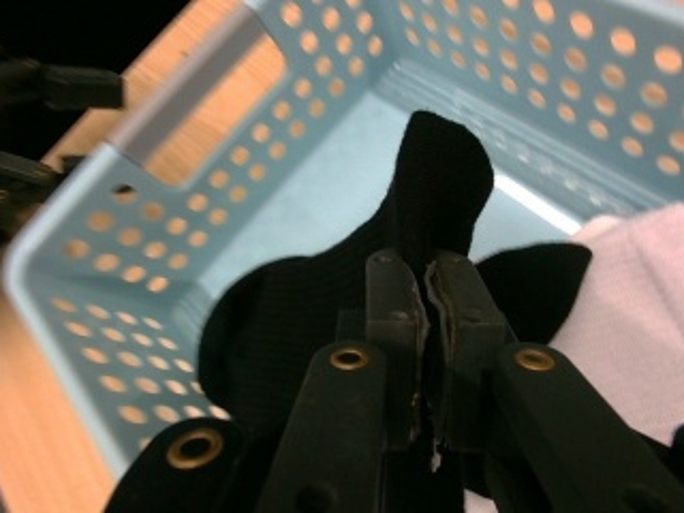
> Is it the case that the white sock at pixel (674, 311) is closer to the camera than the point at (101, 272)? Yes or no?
Yes.
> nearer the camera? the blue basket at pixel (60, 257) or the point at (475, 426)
point at (475, 426)
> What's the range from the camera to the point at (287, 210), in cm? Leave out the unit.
24.8
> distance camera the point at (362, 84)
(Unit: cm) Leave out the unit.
24.8
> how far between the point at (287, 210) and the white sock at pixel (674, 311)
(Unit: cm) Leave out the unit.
17.8
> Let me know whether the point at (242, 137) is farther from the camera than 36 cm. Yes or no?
No.
